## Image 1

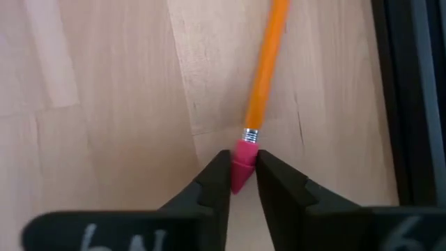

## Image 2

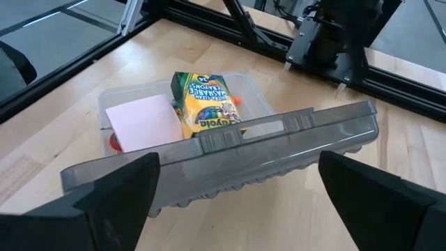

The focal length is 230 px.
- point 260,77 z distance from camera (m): 0.411
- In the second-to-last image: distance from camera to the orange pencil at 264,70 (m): 0.103
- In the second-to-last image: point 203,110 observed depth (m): 0.107
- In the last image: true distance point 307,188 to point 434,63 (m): 2.769
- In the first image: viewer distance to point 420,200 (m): 0.107
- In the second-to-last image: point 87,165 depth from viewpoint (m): 0.104
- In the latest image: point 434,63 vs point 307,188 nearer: point 307,188
